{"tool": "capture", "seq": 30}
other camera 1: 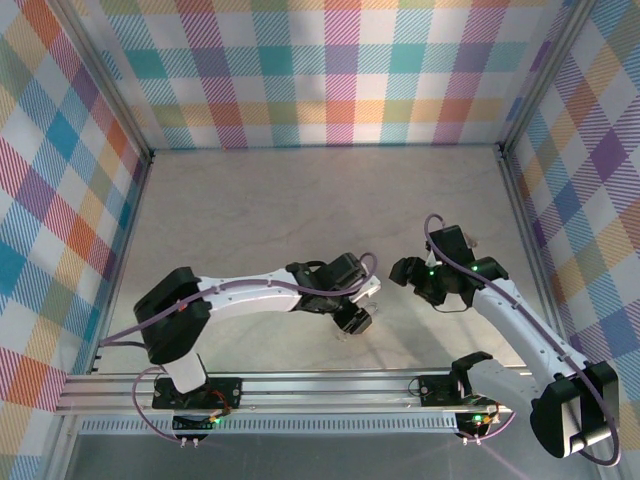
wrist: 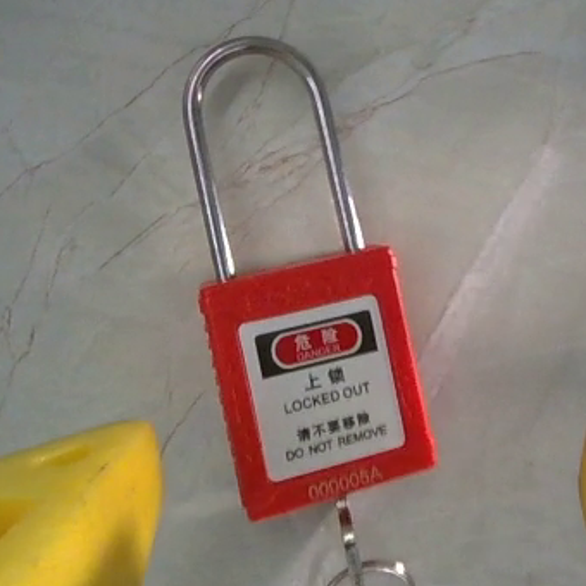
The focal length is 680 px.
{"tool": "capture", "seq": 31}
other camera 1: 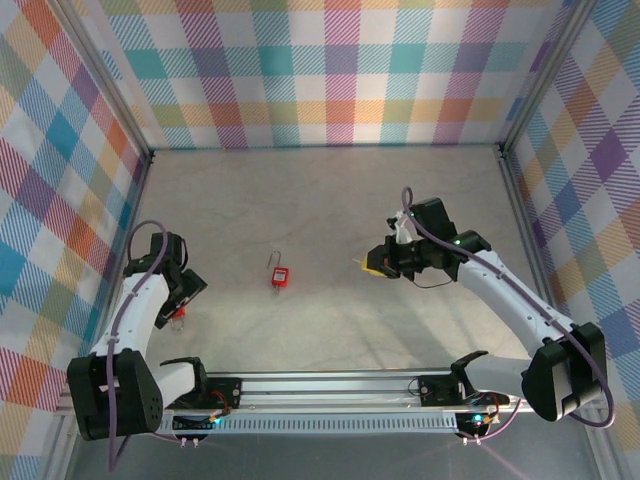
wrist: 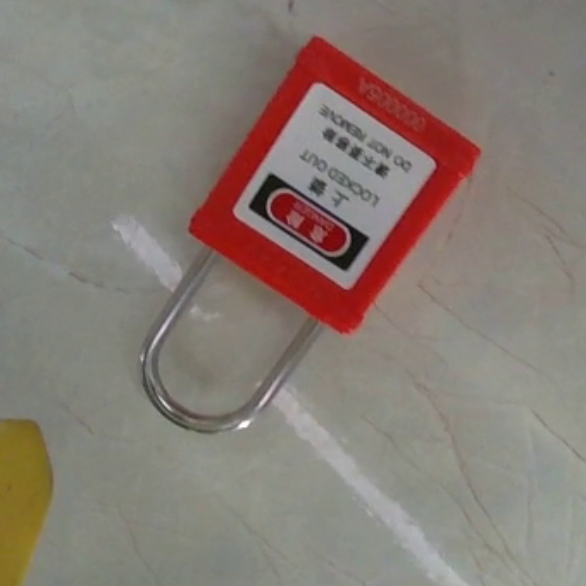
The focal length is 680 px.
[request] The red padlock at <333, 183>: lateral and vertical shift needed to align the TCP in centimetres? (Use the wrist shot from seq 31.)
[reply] Translate 0.7 centimetres to the left and 2.0 centimetres up.
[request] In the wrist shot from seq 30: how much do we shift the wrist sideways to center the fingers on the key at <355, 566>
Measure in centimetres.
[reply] Looks like 0.3 centimetres to the left.
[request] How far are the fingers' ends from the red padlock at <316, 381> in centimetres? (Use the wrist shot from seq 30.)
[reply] It's 3.7 centimetres.
